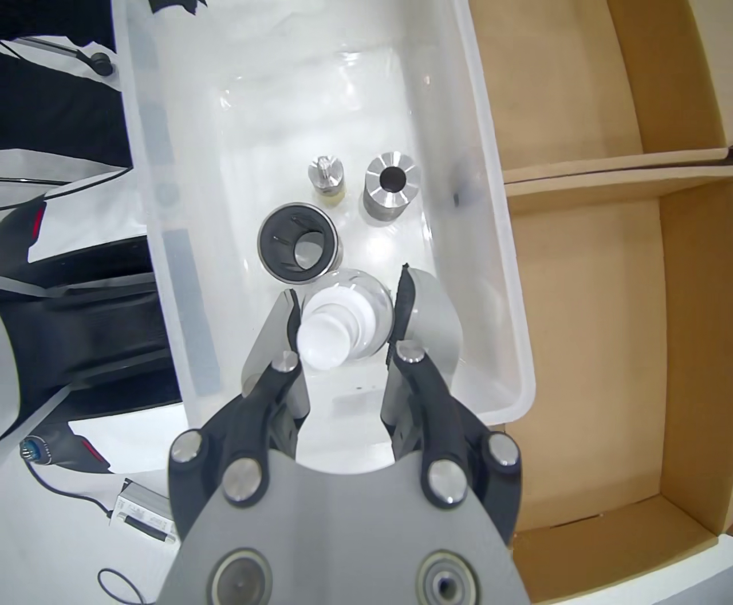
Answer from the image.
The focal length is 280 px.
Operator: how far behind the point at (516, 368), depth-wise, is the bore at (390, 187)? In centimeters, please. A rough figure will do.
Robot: 4
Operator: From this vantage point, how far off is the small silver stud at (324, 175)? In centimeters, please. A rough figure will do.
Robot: 19
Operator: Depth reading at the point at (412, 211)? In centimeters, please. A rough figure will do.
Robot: 24
